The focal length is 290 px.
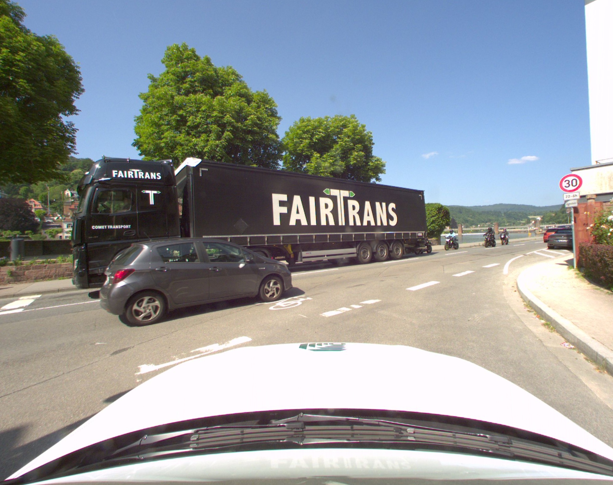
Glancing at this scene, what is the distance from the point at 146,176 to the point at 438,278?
9.31 m

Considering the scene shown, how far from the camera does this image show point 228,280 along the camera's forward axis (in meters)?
6.06

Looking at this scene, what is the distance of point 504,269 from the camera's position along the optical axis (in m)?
10.2

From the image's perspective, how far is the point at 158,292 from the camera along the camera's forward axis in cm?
529

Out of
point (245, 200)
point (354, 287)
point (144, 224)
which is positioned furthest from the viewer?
point (245, 200)

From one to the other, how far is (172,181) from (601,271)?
11.3m

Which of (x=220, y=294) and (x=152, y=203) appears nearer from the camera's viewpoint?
(x=220, y=294)

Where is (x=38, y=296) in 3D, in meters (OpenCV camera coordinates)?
(-8.15, 1.62, 9.15)

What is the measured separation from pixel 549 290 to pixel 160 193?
10360mm

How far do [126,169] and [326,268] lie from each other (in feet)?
25.7

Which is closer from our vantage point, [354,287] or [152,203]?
[354,287]

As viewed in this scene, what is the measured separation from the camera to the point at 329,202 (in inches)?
500

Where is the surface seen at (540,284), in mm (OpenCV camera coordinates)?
(5778, 1018, 6835)

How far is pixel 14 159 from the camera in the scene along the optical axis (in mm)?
13562

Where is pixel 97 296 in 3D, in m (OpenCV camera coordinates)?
(-3.45, 0.87, 4.92)

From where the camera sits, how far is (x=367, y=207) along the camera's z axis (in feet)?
46.5

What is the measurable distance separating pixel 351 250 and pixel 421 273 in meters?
4.30

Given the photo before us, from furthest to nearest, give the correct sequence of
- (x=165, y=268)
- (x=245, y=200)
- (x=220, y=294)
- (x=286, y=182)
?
(x=286, y=182), (x=245, y=200), (x=220, y=294), (x=165, y=268)

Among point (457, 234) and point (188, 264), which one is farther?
point (457, 234)

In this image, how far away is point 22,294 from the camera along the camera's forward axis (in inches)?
367

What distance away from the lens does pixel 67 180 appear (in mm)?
15162

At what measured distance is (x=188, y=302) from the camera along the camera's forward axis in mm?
5685

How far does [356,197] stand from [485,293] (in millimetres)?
8262
